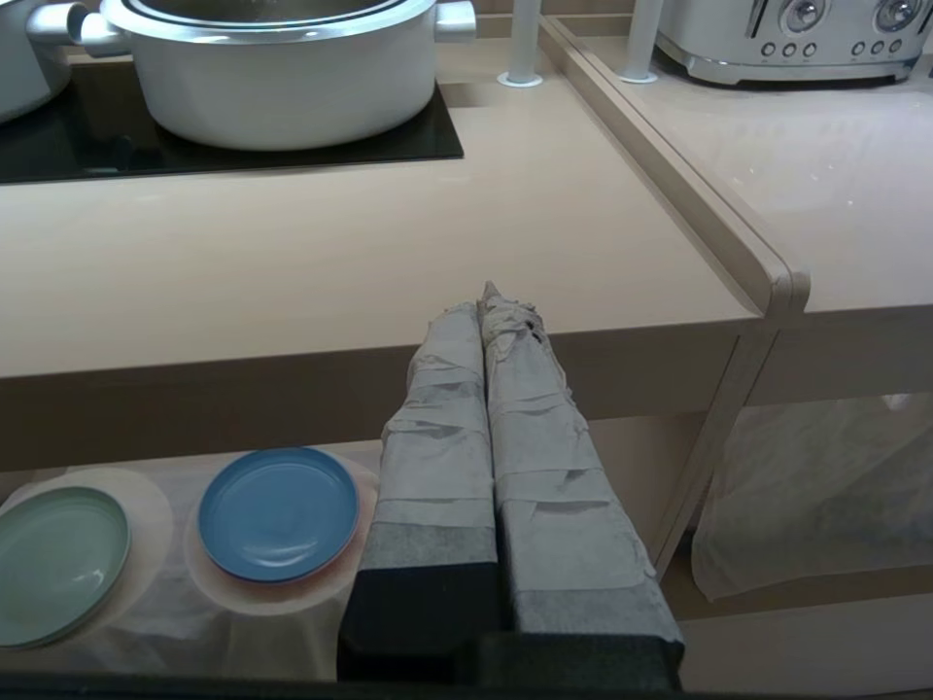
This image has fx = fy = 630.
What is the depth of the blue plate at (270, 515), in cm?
74.9
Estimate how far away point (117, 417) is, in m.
0.400
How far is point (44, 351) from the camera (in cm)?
38.9
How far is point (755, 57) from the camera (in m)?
0.716
